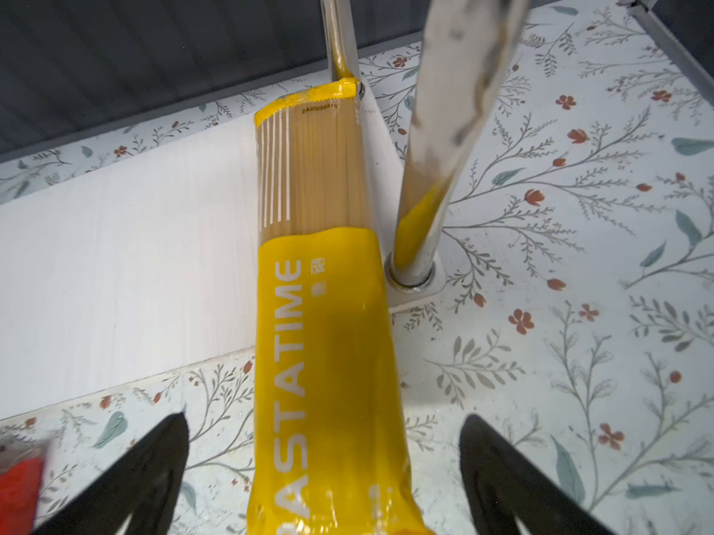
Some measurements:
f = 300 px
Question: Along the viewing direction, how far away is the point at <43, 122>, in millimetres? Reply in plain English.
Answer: In this image, the depth of the point at <43, 122> is roughly 393 millimetres.

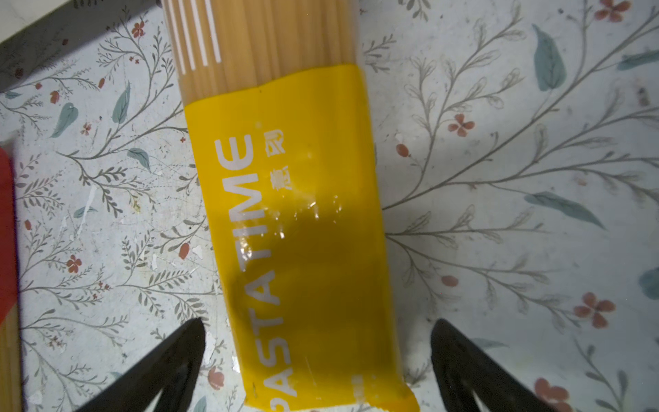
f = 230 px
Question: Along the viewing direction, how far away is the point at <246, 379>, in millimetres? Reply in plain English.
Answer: In this image, the depth of the point at <246, 379> is roughly 106 millimetres.

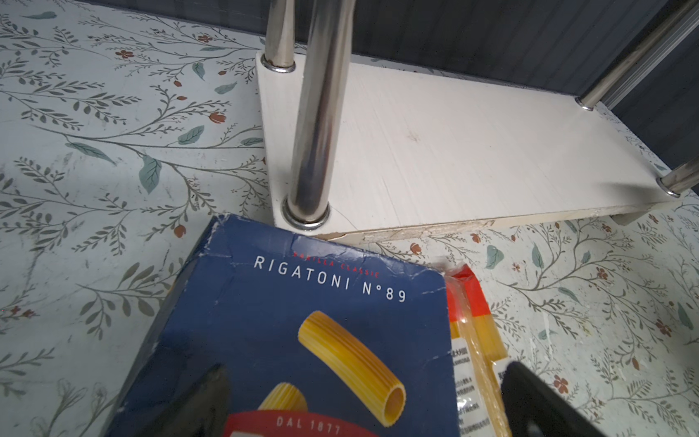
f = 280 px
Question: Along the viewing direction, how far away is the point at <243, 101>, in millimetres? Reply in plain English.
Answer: In this image, the depth of the point at <243, 101> is roughly 323 millimetres.

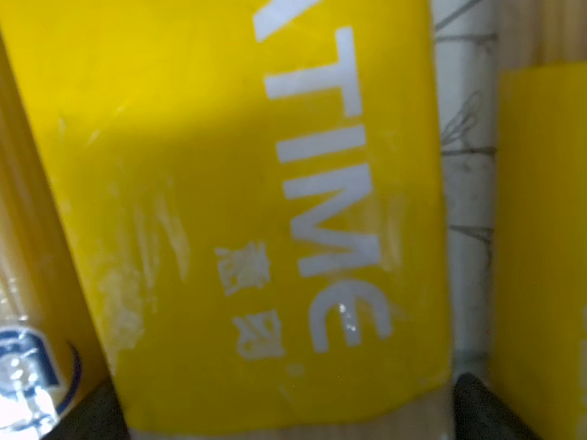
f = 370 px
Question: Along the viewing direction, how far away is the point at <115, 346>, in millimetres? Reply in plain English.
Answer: In this image, the depth of the point at <115, 346> is roughly 78 millimetres.

